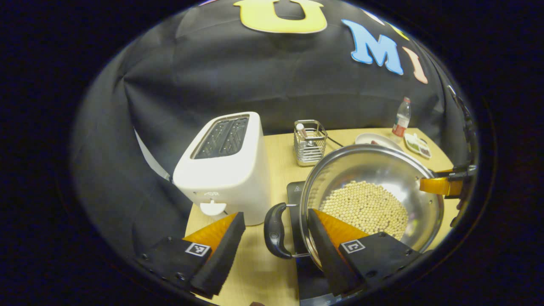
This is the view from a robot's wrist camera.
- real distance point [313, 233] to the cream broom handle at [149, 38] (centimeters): cream broom handle not visible
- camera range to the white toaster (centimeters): 15.0
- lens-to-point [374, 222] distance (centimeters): 14.4
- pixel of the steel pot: [369, 165]
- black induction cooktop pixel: [295, 191]
